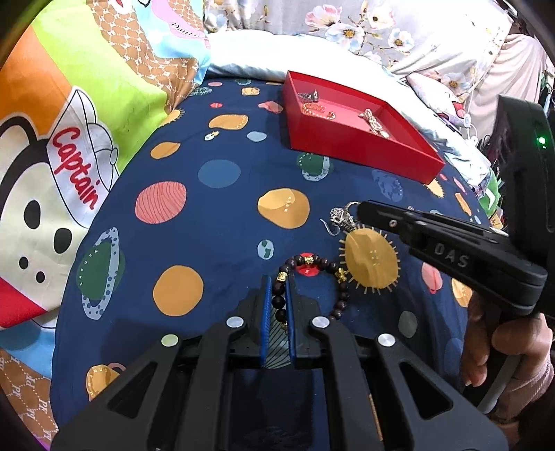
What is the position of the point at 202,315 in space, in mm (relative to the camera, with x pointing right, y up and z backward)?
(-47, -56, -120)

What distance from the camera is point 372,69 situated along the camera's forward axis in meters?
0.86

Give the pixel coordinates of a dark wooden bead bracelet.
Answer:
(330, 274)

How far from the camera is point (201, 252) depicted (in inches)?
5.71

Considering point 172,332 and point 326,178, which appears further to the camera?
point 326,178

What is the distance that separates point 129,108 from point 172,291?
7.78 inches

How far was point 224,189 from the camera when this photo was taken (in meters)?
0.18

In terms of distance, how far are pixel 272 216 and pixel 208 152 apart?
0.345ft

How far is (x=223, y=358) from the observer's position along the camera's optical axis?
0.178 ft

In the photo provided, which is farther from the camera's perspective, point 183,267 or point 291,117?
point 291,117

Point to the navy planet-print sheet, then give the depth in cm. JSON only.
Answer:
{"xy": [222, 215], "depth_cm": 16.8}

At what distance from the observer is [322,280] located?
15.5cm

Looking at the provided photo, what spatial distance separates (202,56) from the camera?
304 millimetres

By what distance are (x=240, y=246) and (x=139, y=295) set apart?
8.2 cm

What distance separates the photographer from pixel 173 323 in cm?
11.2

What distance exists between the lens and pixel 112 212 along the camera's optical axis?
14.6cm

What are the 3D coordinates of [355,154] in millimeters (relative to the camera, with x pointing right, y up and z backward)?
(97, 89, -245)

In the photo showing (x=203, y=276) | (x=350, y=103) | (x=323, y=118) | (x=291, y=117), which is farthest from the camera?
(x=350, y=103)
